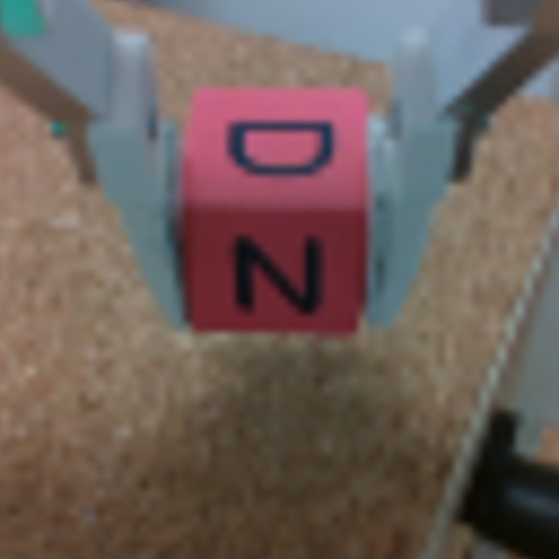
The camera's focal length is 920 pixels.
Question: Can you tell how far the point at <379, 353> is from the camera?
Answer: 230 mm

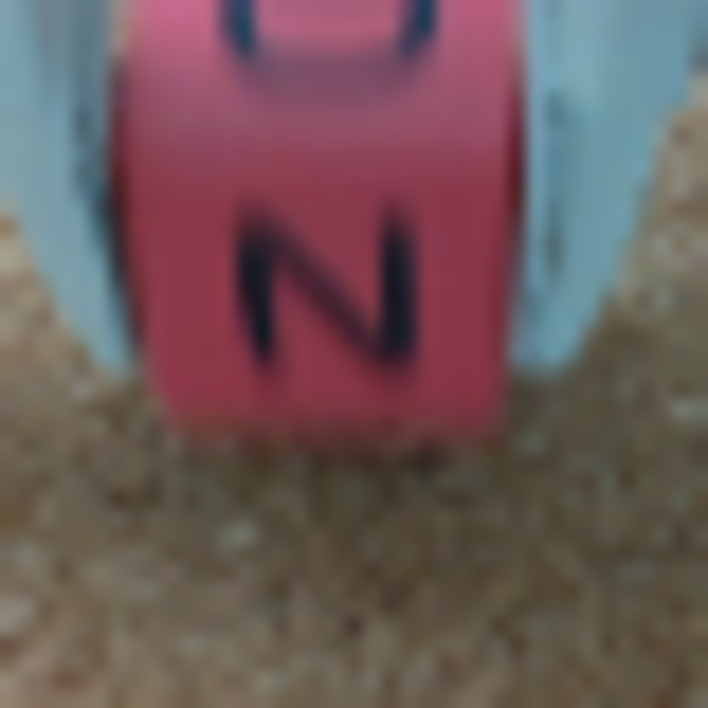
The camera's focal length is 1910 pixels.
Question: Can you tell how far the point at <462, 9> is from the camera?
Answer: 167 mm

